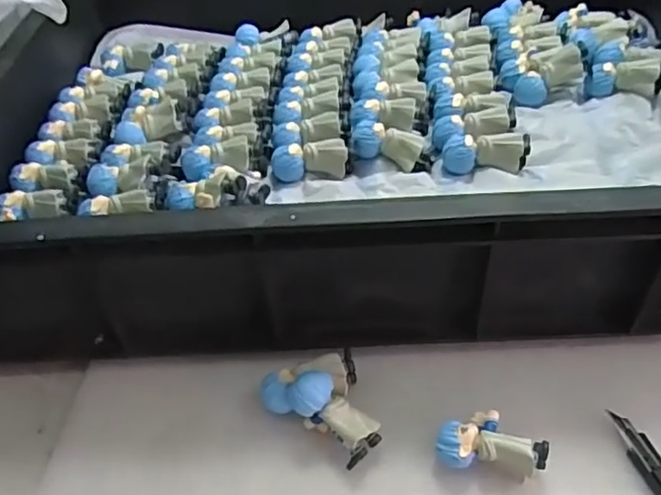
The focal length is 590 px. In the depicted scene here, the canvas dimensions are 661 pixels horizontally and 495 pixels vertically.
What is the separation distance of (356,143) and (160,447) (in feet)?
0.86

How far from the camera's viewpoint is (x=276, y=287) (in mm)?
372

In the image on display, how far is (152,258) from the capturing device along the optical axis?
362 mm

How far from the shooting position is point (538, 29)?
1.874 ft

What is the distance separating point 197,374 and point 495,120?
29.1 centimetres

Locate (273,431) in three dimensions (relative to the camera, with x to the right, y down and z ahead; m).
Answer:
(-0.037, 0.120, 0.369)

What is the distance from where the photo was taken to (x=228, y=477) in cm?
35.1

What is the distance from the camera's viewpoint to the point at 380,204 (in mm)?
338

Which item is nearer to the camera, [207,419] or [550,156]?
[207,419]

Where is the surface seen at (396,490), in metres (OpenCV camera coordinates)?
(0.039, 0.145, 0.333)

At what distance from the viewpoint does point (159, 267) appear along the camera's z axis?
1.205 ft

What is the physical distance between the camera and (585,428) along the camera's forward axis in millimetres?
349

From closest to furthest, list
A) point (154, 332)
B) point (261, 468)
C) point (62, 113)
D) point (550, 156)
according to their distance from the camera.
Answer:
point (261, 468), point (154, 332), point (550, 156), point (62, 113)

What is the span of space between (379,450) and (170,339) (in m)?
0.17

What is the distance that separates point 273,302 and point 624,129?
315 millimetres

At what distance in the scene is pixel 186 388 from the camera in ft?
1.31

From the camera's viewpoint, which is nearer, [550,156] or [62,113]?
[550,156]

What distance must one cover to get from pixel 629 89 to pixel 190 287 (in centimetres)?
40.4

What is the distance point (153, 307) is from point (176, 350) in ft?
0.14

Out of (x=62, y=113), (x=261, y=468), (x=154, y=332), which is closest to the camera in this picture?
(x=261, y=468)

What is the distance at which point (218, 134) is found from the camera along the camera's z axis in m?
0.48

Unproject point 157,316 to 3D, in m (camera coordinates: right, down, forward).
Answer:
(-0.116, 0.048, 0.398)
